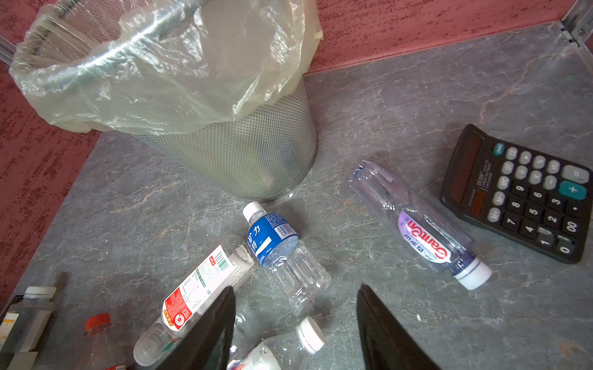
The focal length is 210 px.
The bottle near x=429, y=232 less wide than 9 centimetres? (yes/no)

Yes

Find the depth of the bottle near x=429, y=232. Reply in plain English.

Roughly 23.7 centimetres from the viewpoint.

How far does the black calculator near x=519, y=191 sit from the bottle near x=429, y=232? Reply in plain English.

Around 12.6 centimetres, point to point.

